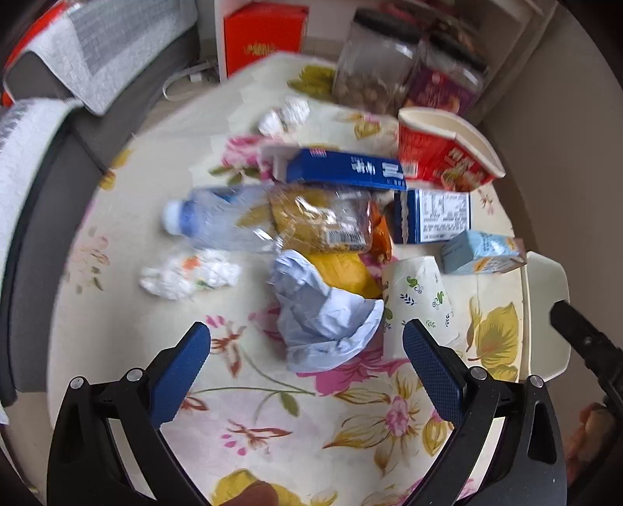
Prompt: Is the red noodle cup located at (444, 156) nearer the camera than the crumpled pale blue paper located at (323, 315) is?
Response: nope

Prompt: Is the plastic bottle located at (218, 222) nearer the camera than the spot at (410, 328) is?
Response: nope

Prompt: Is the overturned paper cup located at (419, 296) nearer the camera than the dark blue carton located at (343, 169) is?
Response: yep

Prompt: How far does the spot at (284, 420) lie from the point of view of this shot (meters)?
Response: about 0.174 m

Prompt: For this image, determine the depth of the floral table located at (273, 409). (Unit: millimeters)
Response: about 177 mm

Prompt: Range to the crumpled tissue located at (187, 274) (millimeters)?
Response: about 180 mm

